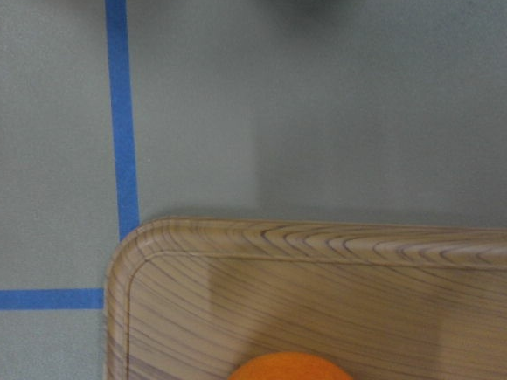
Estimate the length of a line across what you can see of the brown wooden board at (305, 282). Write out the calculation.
Physical size ≈ 5.4 cm
Endpoints: (305, 222), (305, 351)
Size in pixels = 351 - 222 = 129 px
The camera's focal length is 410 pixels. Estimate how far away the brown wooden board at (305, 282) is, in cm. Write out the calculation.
Distance from the camera = focal length * physical size / size in pixels = 410 * 5.4 / 129 = 17.2 cm
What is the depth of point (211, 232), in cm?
17.9
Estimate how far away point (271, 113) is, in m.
0.186
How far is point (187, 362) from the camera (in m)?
0.178
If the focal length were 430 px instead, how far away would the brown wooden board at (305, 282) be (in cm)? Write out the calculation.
Distance from the camera = focal length * physical size / size in pixels = 430 * 5.4 / 129 = 18.0 cm
